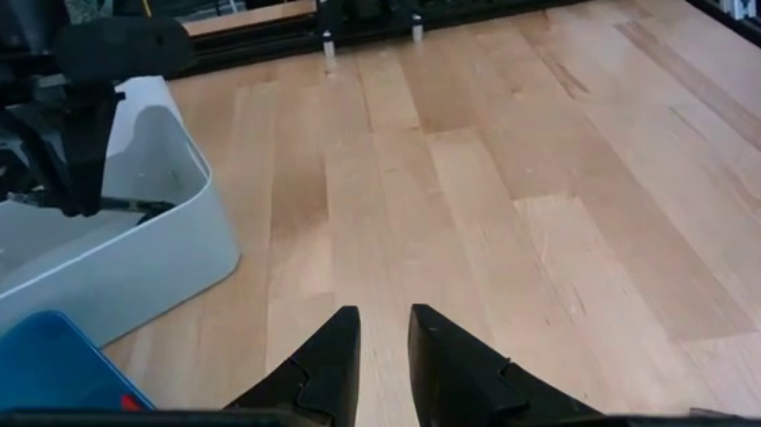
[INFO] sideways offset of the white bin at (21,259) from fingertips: Left by 28 cm.
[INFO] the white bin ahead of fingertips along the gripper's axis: 24 cm.
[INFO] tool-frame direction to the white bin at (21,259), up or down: Down.
